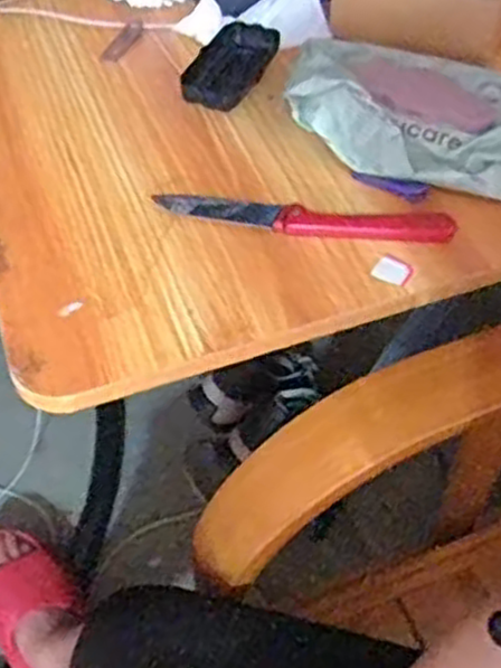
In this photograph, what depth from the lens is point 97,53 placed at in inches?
27.80

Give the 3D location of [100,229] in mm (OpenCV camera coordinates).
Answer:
(-103, -72, 558)

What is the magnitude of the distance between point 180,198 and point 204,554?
293 mm

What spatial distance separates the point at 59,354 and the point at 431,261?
0.810 feet

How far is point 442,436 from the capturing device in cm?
59.3

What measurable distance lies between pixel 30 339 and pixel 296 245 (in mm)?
185

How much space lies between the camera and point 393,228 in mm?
562

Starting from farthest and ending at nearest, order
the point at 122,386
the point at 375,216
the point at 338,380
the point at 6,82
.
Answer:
the point at 338,380 > the point at 6,82 > the point at 375,216 > the point at 122,386

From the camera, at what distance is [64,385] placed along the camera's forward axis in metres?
0.478

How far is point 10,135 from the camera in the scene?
627mm

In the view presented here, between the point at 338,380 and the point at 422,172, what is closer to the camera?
the point at 422,172

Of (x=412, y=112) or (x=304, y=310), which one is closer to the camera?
(x=304, y=310)

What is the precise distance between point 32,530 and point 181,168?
686 millimetres

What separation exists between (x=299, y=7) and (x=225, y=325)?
349 millimetres

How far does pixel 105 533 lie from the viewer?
1.133 meters

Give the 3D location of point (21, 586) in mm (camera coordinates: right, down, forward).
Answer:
(-263, 288, 976)

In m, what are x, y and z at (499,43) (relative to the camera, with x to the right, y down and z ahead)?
(0.217, -0.254, 0.699)

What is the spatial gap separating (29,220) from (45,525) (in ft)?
2.191

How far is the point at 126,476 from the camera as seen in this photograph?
1143mm

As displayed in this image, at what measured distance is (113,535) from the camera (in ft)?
3.713

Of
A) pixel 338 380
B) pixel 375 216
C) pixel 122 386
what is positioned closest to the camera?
pixel 122 386

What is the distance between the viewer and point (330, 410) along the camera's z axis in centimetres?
63.2

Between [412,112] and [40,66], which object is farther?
[40,66]
